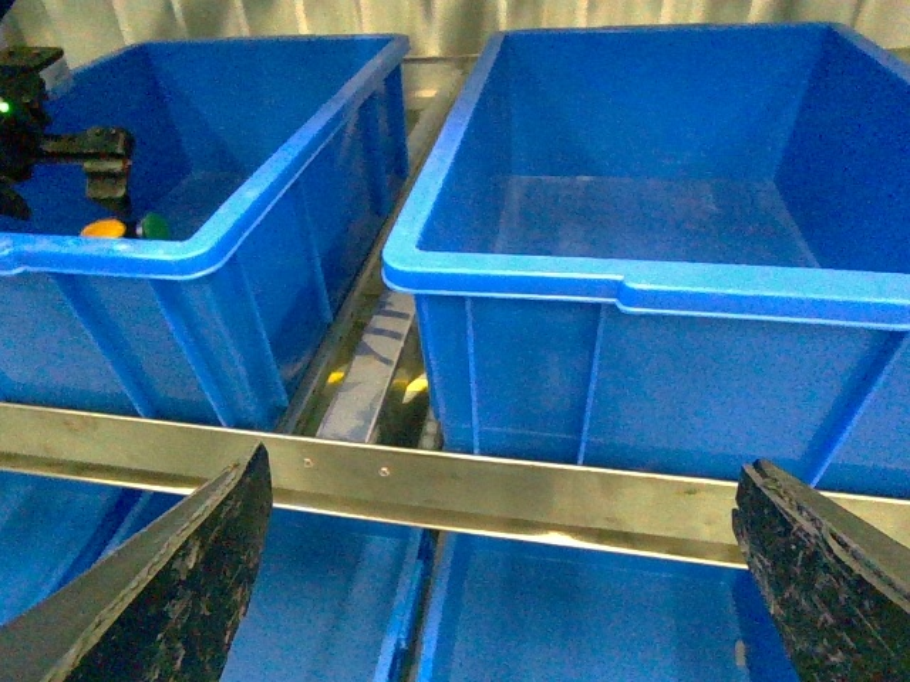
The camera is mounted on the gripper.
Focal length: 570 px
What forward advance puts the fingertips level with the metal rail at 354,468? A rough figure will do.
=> 209mm
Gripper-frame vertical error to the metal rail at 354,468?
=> Down by 187mm
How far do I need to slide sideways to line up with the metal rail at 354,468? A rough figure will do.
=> Left by 75mm
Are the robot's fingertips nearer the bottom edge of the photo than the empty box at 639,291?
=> Yes
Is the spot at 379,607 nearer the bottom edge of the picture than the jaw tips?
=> Yes
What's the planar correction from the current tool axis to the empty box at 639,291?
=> Right by 73mm / down by 33mm
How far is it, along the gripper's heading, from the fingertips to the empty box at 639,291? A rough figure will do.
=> 152mm
